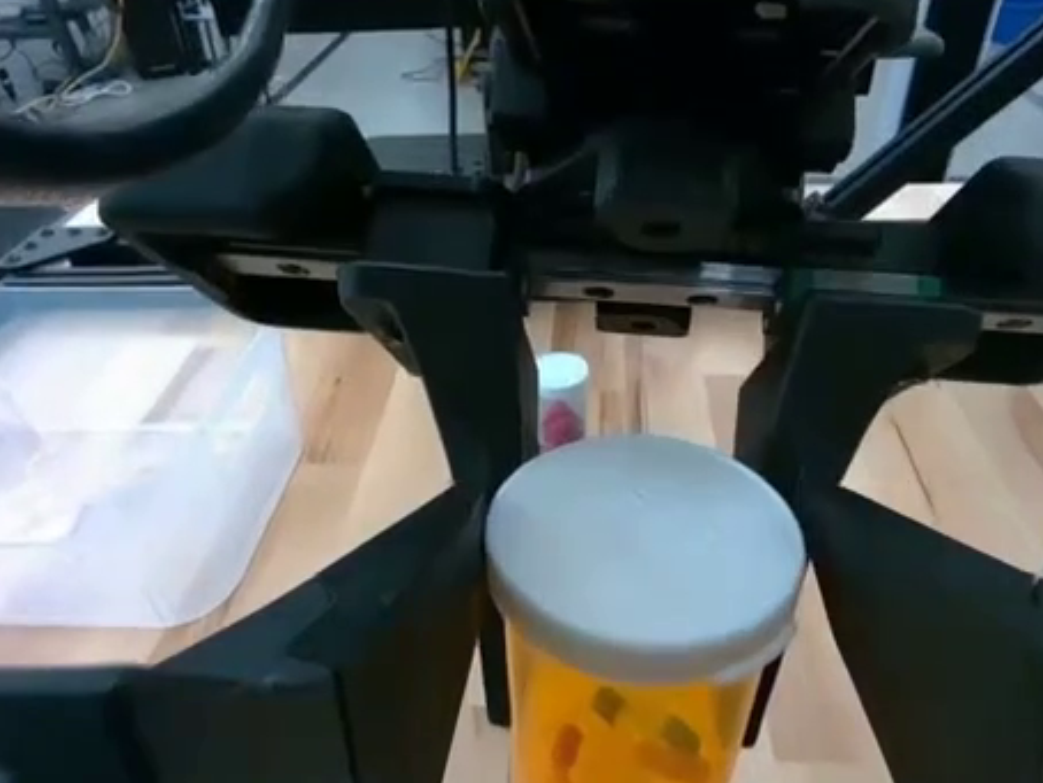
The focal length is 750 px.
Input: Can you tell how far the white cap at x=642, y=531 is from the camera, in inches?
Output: 4.1
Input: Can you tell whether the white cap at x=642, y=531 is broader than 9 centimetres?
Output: no
